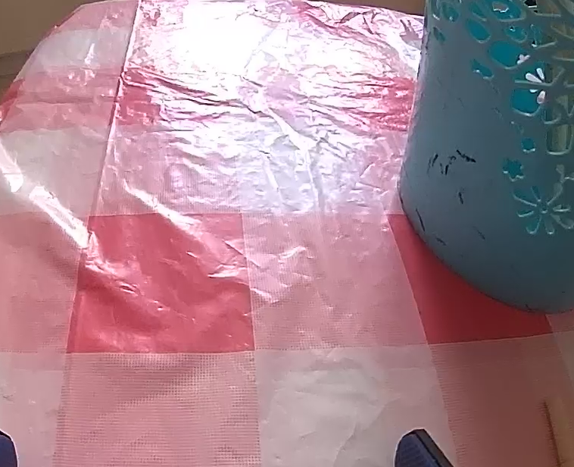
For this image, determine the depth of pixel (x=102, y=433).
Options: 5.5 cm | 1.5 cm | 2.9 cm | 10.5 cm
10.5 cm
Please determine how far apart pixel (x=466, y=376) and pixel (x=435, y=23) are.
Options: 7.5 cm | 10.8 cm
10.8 cm
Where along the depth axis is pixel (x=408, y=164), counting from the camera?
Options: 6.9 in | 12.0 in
6.9 in
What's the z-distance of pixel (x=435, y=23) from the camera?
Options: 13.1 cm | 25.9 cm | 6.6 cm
13.1 cm
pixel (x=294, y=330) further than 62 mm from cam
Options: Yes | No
Yes
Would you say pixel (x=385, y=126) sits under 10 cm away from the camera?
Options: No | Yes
No
